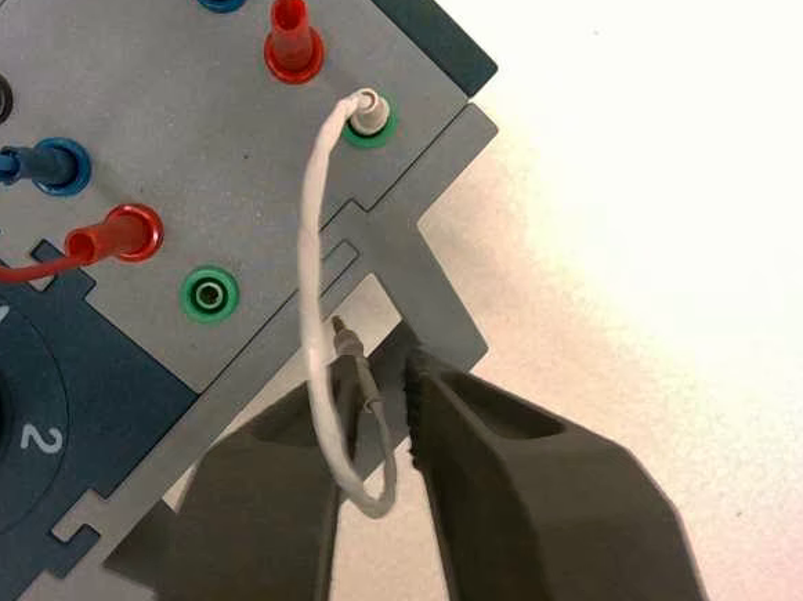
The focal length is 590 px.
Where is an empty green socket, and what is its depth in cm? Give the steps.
Location: (209, 296)
Edge pixels: (181, 294), (238, 294)
Apparent span = 238 - 181 = 57 px
Physical span: about 1.4 cm
Depth = focal length * physical span / apparent span = 590 * 1.4 / 57 = 14.5 cm
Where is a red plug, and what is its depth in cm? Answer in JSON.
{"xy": [119, 234], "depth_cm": 12.2}
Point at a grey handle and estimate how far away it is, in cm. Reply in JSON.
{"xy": [467, 335], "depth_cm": 15.0}
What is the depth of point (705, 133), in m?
0.233
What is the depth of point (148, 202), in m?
0.140
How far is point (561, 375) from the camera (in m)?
0.246
